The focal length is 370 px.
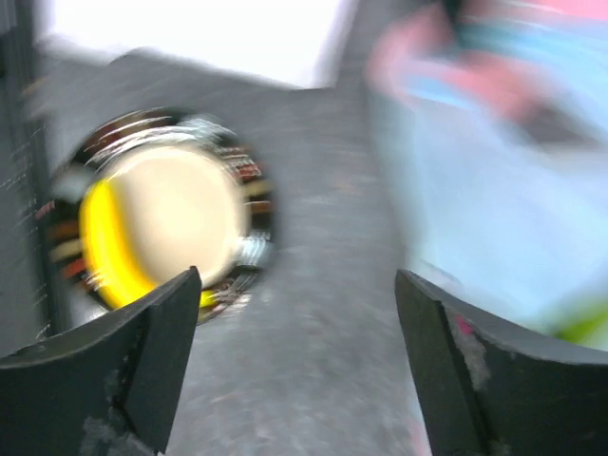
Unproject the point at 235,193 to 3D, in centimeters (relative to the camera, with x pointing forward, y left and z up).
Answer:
(37.9, 6.8, 3.6)

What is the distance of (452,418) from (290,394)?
33.4 centimetres

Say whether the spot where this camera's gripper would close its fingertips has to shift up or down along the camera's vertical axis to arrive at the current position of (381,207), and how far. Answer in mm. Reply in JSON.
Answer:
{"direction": "up", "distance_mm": 43}

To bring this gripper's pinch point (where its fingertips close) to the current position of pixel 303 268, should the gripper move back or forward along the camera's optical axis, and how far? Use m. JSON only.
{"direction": "forward", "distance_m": 0.246}

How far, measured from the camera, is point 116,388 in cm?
8.3

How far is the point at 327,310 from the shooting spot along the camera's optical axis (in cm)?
39.7

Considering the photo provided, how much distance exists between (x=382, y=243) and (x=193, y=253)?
197mm

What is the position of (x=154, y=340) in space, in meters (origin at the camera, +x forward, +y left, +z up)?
(0.105, 0.042, -0.032)

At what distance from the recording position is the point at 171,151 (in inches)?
14.80

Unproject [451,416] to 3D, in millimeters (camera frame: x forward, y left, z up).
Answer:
(97, -40, -50)

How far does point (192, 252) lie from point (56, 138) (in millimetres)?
189

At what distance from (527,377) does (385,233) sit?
0.34m

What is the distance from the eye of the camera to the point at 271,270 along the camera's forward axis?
0.39 metres

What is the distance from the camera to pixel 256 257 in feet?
1.23

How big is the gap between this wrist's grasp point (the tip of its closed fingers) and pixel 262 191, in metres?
0.24

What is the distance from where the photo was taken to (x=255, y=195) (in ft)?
1.25

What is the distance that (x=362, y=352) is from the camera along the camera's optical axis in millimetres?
399

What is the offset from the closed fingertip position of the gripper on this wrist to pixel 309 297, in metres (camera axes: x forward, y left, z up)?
(0.247, -0.009, -0.053)

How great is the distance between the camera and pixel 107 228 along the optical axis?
359 millimetres

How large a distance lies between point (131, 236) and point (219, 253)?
91 millimetres

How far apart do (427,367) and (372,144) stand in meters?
0.31

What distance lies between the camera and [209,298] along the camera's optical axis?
373 millimetres
